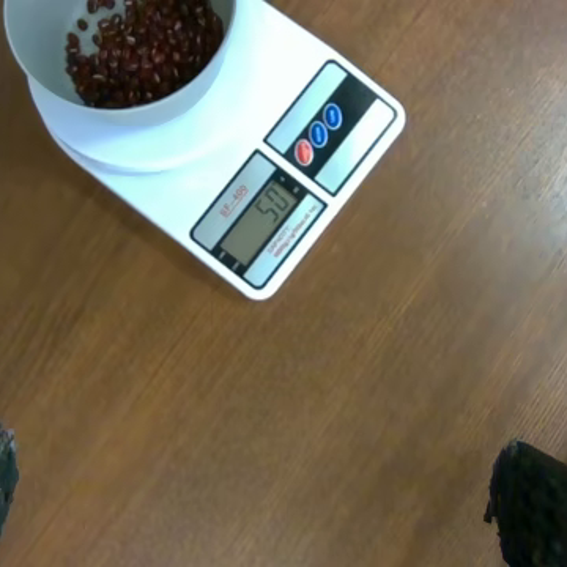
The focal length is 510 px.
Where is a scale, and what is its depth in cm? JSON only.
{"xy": [241, 174], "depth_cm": 31.2}
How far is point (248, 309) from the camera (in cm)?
32.5
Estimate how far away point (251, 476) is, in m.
0.313
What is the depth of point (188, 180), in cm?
31.0
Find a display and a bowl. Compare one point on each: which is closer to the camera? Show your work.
Display: at (263, 218), depth ≈ 31.2 cm
Bowl: at (38, 38), depth ≈ 28.1 cm
Compare the depths: 28.1 < 31.2
Closer to the camera: bowl
